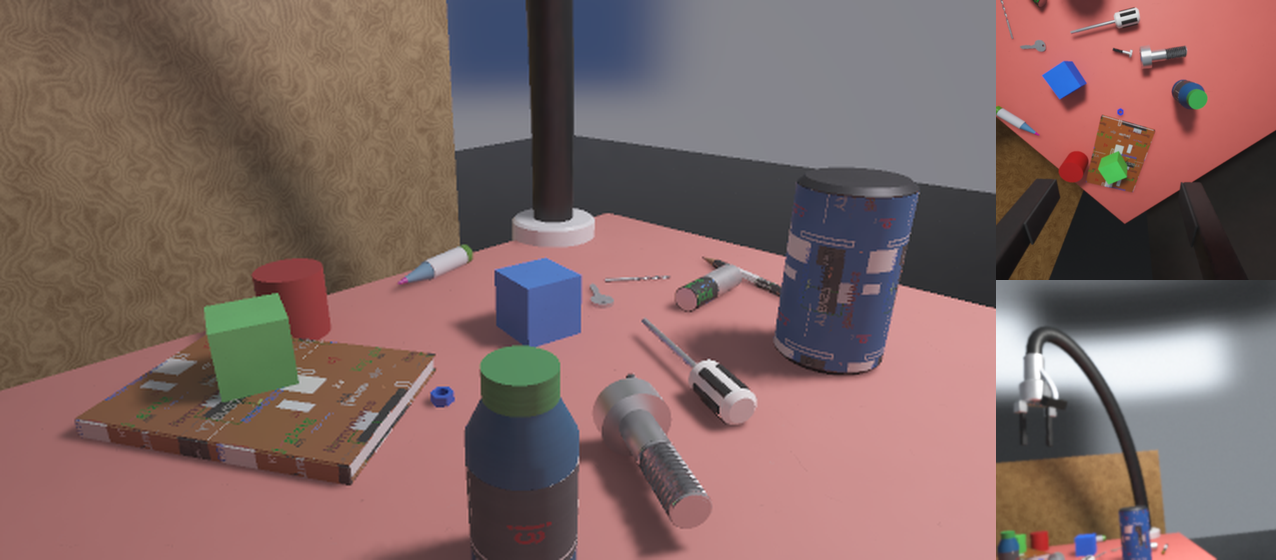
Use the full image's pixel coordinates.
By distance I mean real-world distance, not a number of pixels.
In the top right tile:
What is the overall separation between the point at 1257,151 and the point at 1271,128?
19.3cm

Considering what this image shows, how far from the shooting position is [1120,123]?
1.230 feet

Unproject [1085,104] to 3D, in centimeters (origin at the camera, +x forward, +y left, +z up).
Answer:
(37.0, 10.5, 7.4)

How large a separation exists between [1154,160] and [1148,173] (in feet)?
0.13

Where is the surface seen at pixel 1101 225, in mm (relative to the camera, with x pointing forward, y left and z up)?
(1656, 317, -808)

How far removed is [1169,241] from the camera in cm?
53.2

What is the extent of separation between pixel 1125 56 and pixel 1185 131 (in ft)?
0.67

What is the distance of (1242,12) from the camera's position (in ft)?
1.00

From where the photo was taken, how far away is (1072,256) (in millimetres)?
1827

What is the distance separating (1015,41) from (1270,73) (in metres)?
0.49

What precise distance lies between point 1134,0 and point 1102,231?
5.936ft

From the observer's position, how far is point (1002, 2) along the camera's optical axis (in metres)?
0.30

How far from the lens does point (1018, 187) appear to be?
688 millimetres

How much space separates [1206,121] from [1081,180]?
1.095 feet

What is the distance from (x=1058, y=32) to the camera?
317mm

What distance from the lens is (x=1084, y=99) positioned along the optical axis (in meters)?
0.36

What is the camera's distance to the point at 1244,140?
40.8 cm

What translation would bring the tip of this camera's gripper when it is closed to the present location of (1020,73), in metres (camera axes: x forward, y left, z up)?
(0.240, 0.212, 0.159)

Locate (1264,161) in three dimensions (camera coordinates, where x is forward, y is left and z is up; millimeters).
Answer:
(516, -387, -65)
